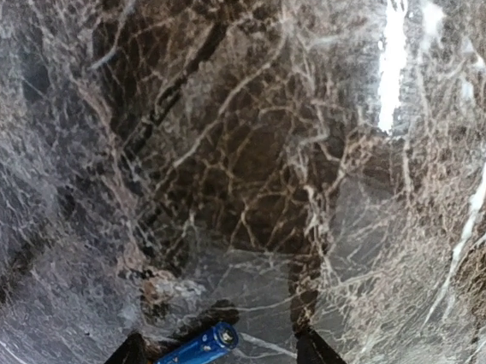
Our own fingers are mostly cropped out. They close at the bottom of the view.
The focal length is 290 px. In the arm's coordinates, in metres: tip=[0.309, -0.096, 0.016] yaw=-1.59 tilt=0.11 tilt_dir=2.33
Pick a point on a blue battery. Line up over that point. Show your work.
Blue battery: at (218, 340)
Where the gripper would land: (223, 347)
Offset right in the picture ≈ -0.001 m
Offset up in the picture ≈ 0.010 m
Picture right, in the arm's axes = (cos(yaw), sin(yaw)) = (cos(-1.59), sin(-1.59)) = (-0.019, -1.000)
Picture up, in the arm's axes = (-sin(yaw), cos(yaw)) = (1.000, -0.019)
Move = offset right · picture right + offset up · picture up = -0.001 · (-0.019, -1.000) + 0.010 · (1.000, -0.019) = (0.010, 0.001) m
Goal = tip + move = (0.309, -0.096) + (0.010, 0.001) = (0.319, -0.095) m
Length of the move = √(0.010² + 0.001²) = 0.010 m
Already lined up (within 0.02 m)? 0.010 < 0.02, so yes
